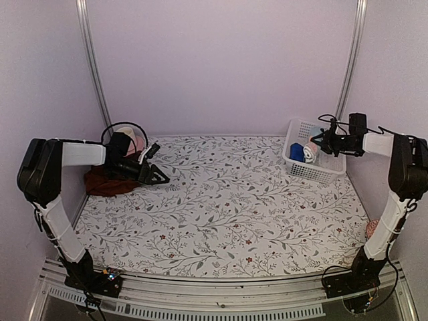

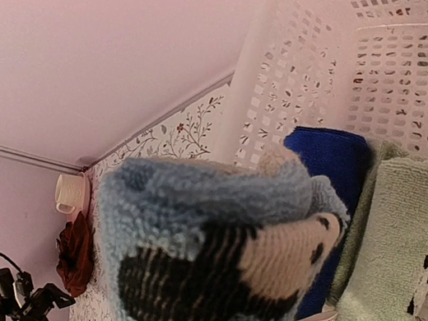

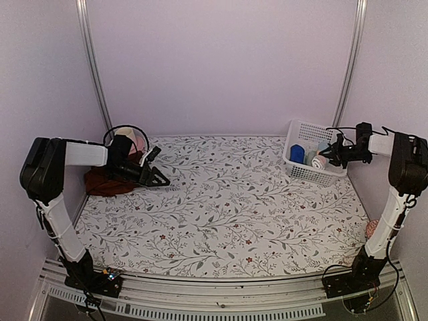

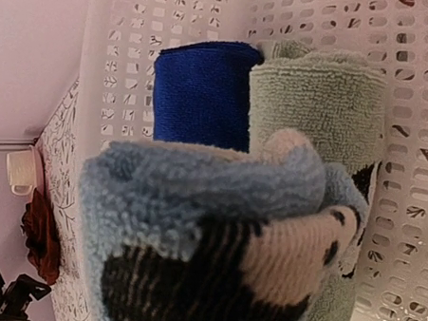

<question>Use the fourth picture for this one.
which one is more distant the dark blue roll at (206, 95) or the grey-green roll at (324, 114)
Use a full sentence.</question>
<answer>Ranking the dark blue roll at (206, 95) and the grey-green roll at (324, 114) by depth, the farther comes out as the dark blue roll.</answer>
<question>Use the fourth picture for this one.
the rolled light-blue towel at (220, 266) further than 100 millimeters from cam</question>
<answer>No.</answer>
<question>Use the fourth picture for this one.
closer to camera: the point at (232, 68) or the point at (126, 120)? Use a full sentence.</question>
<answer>Checking the point at (232, 68) against the point at (126, 120), the one with less depth is the point at (232, 68).</answer>
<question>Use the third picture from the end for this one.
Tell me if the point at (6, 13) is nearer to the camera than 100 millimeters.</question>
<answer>No.</answer>
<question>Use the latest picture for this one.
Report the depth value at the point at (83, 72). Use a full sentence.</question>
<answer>The camera's distance to the point at (83, 72) comes out to 194 millimeters.</answer>
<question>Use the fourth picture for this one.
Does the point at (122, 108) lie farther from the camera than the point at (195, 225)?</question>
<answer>Yes.</answer>
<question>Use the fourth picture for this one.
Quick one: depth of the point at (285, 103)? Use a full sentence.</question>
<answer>The camera sees the point at (285, 103) at a depth of 118 millimeters.</answer>
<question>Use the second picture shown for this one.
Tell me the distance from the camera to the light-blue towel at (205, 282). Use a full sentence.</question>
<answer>Looking through the camera, the light-blue towel at (205, 282) is about 52 millimeters away.</answer>
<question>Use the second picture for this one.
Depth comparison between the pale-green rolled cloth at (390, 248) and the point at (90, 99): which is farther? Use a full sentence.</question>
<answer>Seen from the camera, of the pale-green rolled cloth at (390, 248) and the point at (90, 99) the further one is the point at (90, 99).</answer>
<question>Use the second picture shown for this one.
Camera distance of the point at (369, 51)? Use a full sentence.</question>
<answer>In camera coordinates, the point at (369, 51) has a depth of 236 millimeters.</answer>
